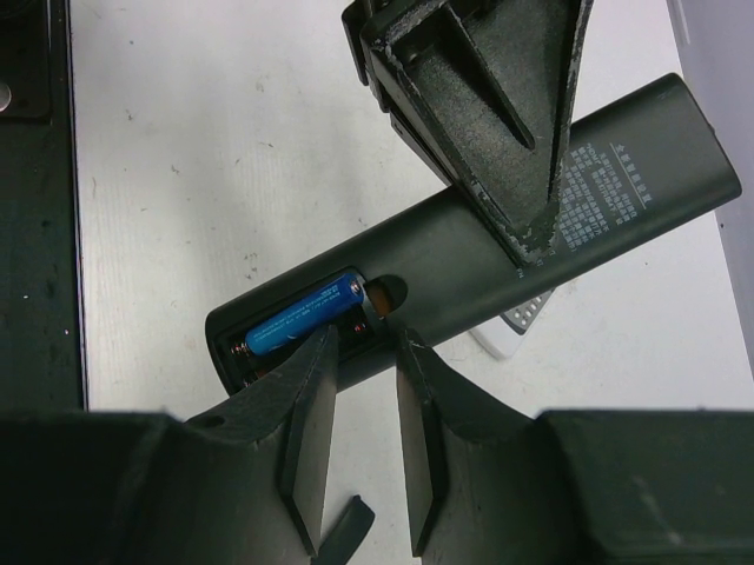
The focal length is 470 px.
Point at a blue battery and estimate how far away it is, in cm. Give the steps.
Position in the image: (342, 294)
Endpoints: (250, 347), (359, 285)
Apparent span = √((359 - 250)² + (347 - 285)²) = 125 px
Physical span ≈ 4.1 cm
Depth = focal length · physical span / apparent span = 470 · 4.1 / 125 = 15.4 cm
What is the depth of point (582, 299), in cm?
48.2
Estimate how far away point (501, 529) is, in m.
0.04
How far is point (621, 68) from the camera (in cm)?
57.0
